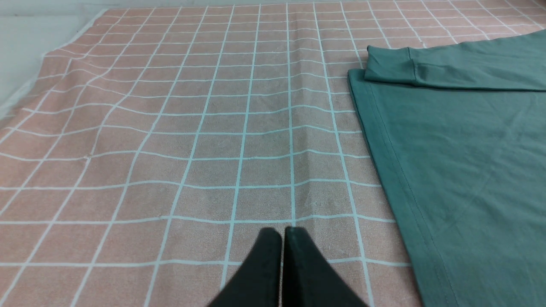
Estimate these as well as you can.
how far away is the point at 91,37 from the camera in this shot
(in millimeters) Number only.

608

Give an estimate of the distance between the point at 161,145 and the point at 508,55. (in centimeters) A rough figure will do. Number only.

45

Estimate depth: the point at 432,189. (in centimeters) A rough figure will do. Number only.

31

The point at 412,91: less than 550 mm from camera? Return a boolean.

true

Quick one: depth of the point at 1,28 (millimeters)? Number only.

661

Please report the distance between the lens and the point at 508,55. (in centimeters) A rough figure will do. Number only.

50

